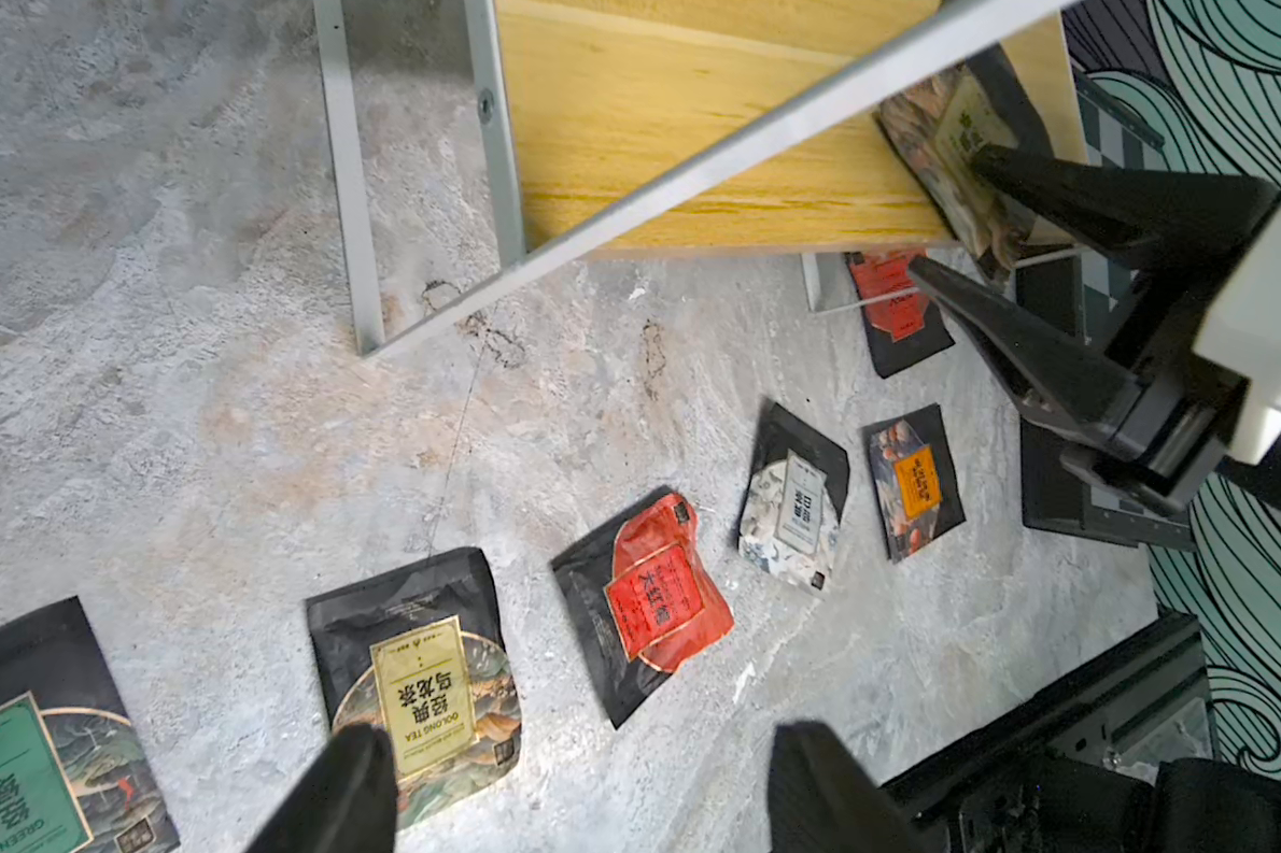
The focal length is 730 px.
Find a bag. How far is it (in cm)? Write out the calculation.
Pixel: (406, 635)
Edge pixels: (327, 712), (510, 670)
Size in the image = √((510 − 327)² + (712 − 670)²) = 188 px
Actual size ≈ 7.5 cm
Depth = focal length × actual size ÷ size in the image = 730 × 7.5 ÷ 188 = 29.1 cm
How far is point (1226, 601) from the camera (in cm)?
66.2
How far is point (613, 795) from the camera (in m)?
0.340
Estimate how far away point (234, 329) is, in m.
0.282
